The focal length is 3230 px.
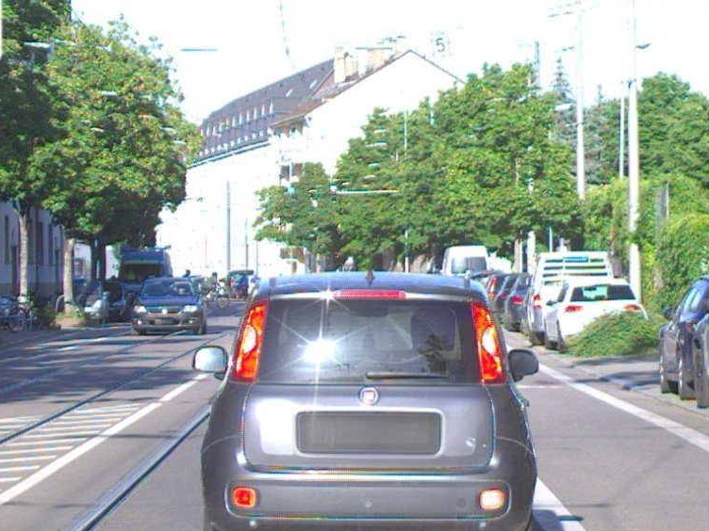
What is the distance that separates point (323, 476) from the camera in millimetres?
14736

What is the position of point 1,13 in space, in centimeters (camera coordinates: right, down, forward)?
(-618, -439, 5668)

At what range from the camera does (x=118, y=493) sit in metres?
21.9

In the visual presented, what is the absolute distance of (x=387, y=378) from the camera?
48.4 feet

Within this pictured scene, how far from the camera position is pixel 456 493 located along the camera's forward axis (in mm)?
14754

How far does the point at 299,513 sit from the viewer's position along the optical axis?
1468 centimetres

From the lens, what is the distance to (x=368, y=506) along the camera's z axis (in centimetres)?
1467

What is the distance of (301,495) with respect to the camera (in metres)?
14.6

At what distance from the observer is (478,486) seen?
1467 cm

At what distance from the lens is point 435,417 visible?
14.7m
